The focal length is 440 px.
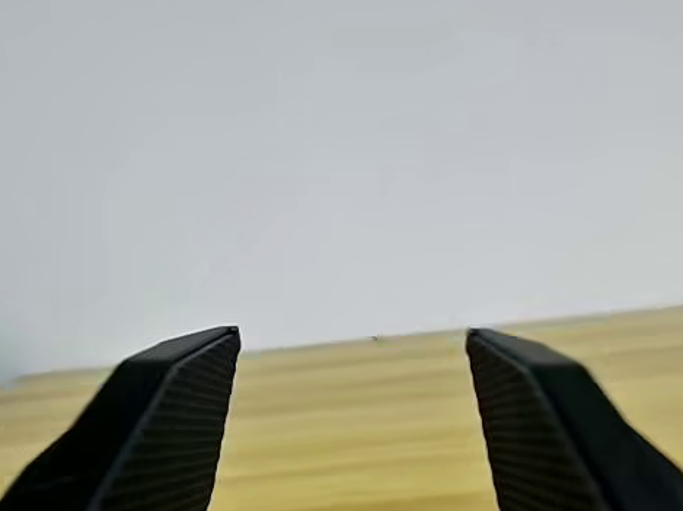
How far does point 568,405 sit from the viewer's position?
6.3 centimetres

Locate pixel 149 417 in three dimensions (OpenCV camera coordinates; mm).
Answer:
(-27, 23, 61)

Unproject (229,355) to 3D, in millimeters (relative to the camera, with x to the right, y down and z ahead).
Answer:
(-25, 22, 94)

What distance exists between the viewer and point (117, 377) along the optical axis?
67 millimetres

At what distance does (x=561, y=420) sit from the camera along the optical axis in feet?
0.20

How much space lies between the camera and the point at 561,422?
6.0 centimetres

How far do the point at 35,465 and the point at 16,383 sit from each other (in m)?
0.86

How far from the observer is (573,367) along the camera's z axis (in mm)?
70

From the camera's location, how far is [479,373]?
0.309 ft

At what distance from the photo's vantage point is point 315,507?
12.34 inches

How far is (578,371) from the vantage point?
0.225 feet

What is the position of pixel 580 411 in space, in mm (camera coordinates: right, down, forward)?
(34, 22, 62)

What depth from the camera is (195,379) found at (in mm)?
76
